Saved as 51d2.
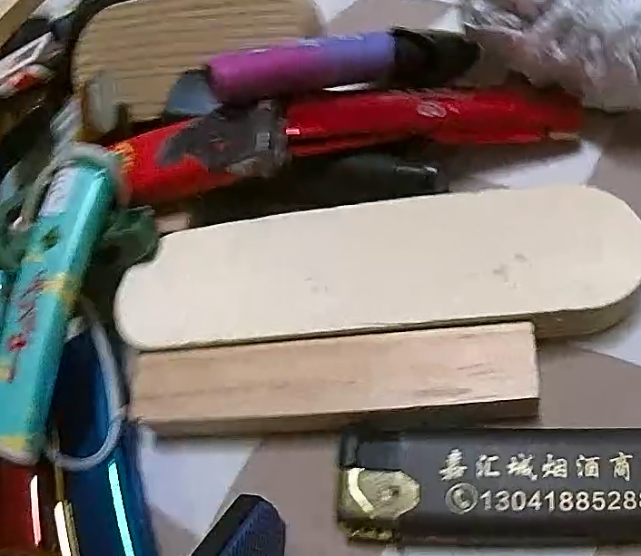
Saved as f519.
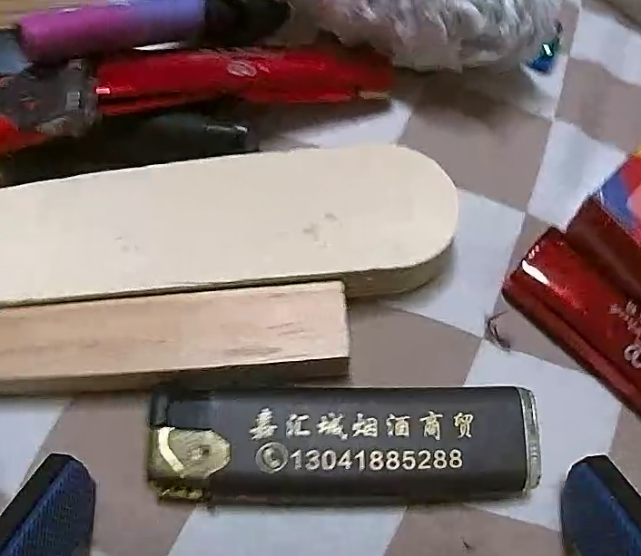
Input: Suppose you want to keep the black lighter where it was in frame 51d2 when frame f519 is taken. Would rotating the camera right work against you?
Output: Yes
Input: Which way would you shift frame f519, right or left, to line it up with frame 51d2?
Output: Right
